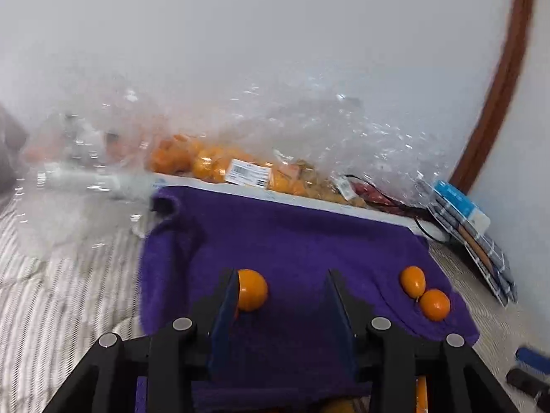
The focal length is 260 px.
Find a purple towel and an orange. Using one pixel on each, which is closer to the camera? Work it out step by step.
Purple towel: pixel (306, 237), depth ≈ 30.9 cm
Orange: pixel (251, 289), depth ≈ 19.2 cm
Compare the depths: 19.2 < 30.9
Closer: orange
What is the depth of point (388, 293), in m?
0.272
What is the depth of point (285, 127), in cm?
40.6
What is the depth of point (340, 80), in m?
0.415
